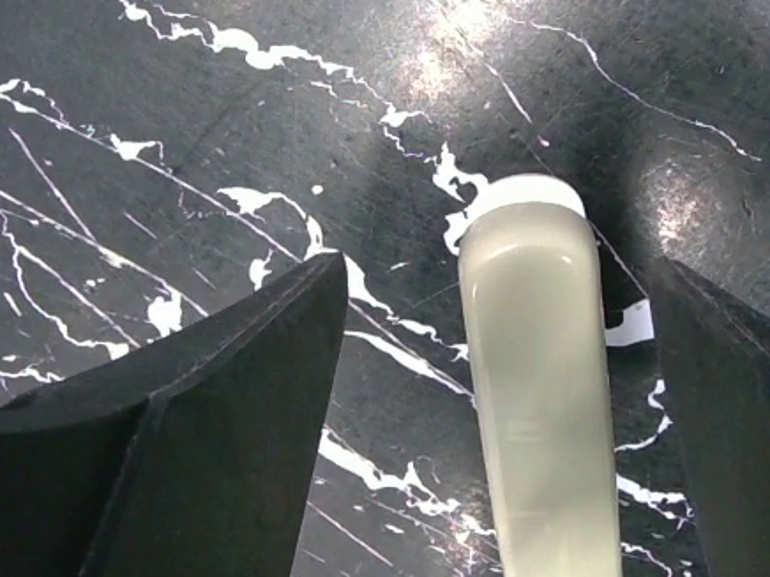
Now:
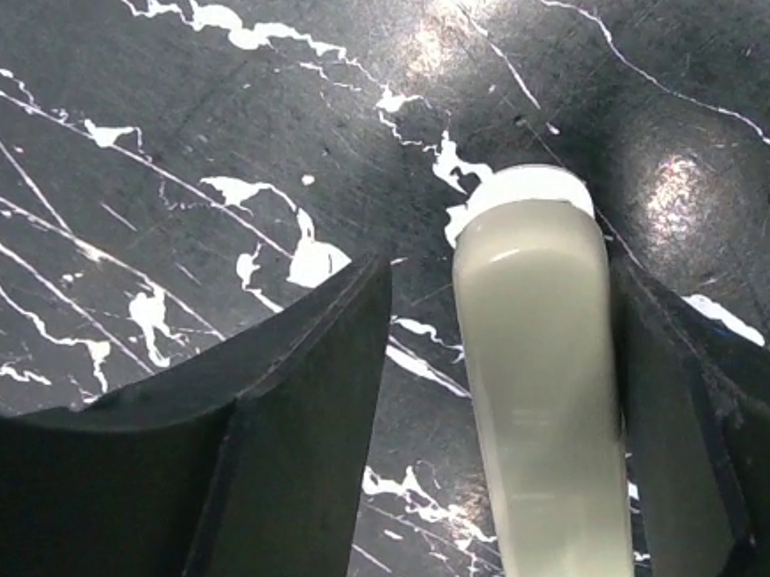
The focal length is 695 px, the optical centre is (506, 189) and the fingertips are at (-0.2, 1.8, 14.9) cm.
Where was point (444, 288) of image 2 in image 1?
[443, 290]
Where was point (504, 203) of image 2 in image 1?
[501, 206]
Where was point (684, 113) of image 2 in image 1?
[664, 126]
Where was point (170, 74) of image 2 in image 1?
[191, 93]
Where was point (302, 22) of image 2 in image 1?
[313, 44]
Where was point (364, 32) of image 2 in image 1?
[370, 53]
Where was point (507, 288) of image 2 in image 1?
[501, 281]
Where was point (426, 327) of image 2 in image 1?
[426, 327]
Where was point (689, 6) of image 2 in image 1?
[667, 29]
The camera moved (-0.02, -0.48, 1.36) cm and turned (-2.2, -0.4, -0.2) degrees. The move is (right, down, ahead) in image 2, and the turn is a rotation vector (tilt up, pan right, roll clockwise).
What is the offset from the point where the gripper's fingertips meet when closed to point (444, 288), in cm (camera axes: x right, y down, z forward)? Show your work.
In image 1: (443, 290)
Lens distortion: small
Without the rotation = (443, 290) rotated by (2.2, 0.4, 0.2) degrees = (448, 263)
Parallax in y = 263 - 288 = -25 px
Pixels from centre = 263 - 189 = 74 px
Depth = (focal length * move down - pixels from centre * move ahead) / parallax = (695 * (-0.48) - 74 * 1.36) / (-25) = (-333.6 - 100.64) / (-25) = -434.24 / (-25) = 17.4 cm
Right of the camera = (x - centre x) * depth / focal length = (444 - 506) * 17.4 / 695 = -1.6 cm
Down from the camera = (y - centre y) * depth / focal length = (288 - 189) * 17.4 / 695 = 2.5 cm
From the fingertips = (right, down, depth) - fingertips = (-1.6, 2.5, 17.4) - (-0.2, 1.8, 14.9) = (-1.4, 0.7, 2.5) cm
Between the fingers? no
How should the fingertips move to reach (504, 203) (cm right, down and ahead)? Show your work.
In image 1: (501, 206)
Lens distortion: small
Without the rotation = (501, 206) rotated by (2.2, 0.4, 0.2) degrees = (506, 179)
Parallax in y = 179 - 203 = -24 px
Pixels from centre = 179 - 189 = -10 px
Depth = (focal length * move down - pixels from centre * move ahead) / parallax = (695 * (-0.48) - (-10) * 1.36) / (-24) = (-333.6 - (-13.6)) / (-24) = -320 / (-24) = 13.3 cm
Right of the camera = (x - centre x) * depth / focal length = (504 - 506) * 13.3 / 695 = 0.0 cm
Down from the camera = (y - centre y) * depth / focal length = (203 - 189) * 13.3 / 695 = 0.3 cm
From the fingertips = (right, down, depth) - fingertips = (0.0, 0.3, 13.3) - (-0.2, 1.8, 14.9) = (0.2, -1.5, -1.6) cm
Between the fingers? no
